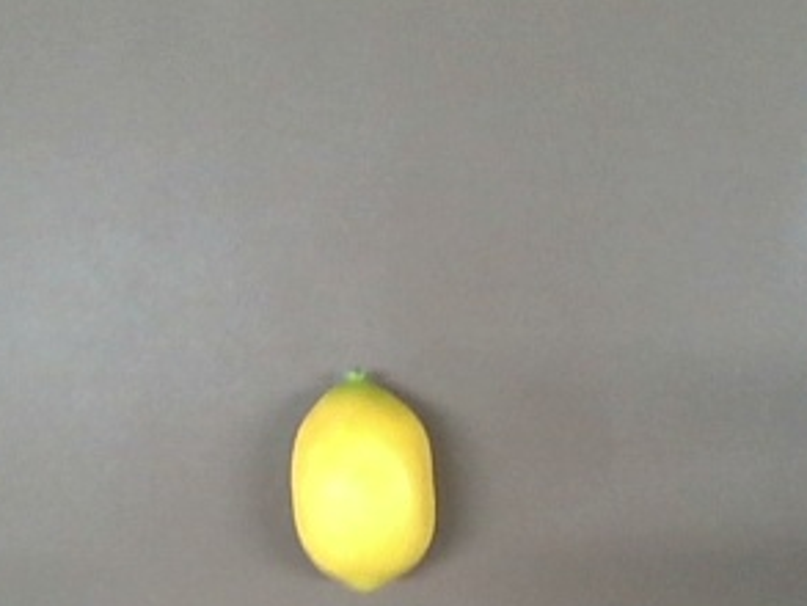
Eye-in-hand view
A grasp on the lemon requires a jaw opening of about 6 cm.
The maximum extent of the lemon is roughly 9 cm.
In this image, the depth of the lemon is roughly 44 cm.
